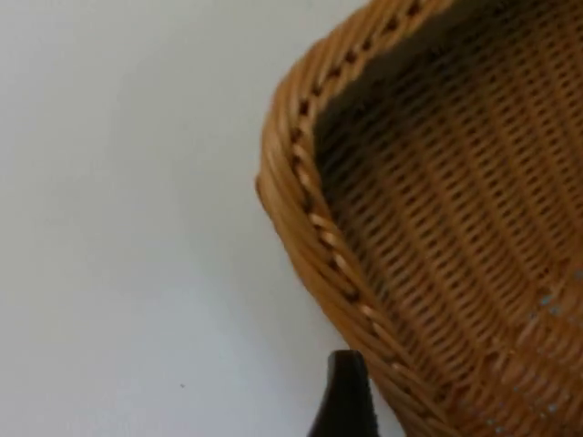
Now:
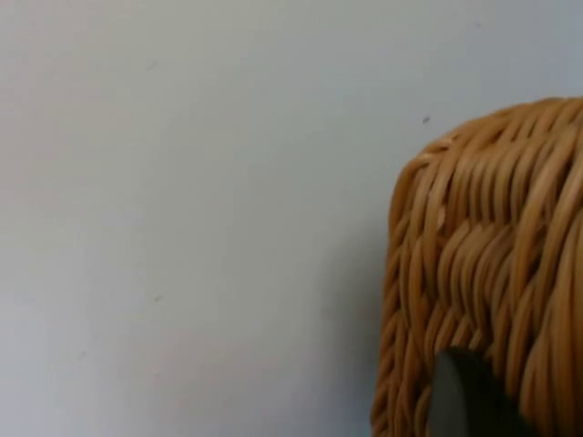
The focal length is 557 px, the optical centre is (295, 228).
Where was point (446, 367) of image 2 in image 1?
on the gripper
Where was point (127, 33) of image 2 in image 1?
out of view
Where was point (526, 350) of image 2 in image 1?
on the gripper
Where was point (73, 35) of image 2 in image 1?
out of view
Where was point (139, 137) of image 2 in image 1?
out of view
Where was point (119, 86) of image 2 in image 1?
out of view
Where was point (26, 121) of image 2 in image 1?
out of view
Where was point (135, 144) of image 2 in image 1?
out of view
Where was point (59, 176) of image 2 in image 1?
out of view
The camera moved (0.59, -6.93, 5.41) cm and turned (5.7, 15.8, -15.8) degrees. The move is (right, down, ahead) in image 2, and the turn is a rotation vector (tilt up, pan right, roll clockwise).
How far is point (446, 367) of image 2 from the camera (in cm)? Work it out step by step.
In image 1: it moves with the camera, so can't triangulate
Estimated depth ~ 11.0 cm
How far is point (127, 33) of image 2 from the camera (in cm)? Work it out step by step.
In image 1: out of view, so can't triangulate
Estimated depth ~ 16.3 cm
